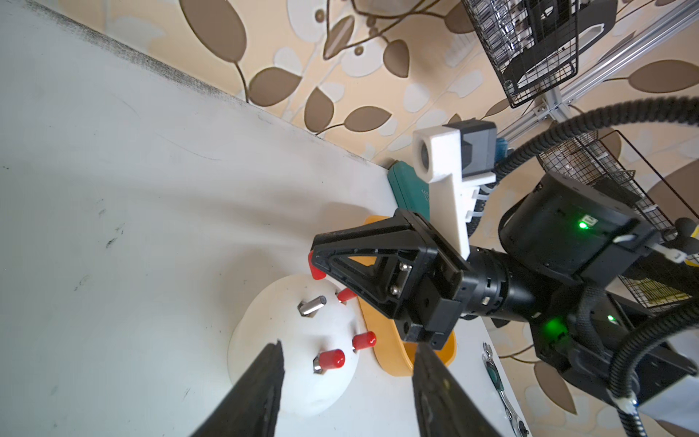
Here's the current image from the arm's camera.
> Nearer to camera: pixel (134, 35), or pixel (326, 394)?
pixel (326, 394)
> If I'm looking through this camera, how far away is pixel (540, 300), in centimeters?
Maybe 20.8 centimeters.
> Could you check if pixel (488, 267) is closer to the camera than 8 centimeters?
no
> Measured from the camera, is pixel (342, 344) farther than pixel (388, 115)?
no
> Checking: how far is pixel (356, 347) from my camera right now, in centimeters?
Its depth is about 21.1 centimeters.
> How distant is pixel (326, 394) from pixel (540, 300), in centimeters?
I'd say 19.2 centimeters.
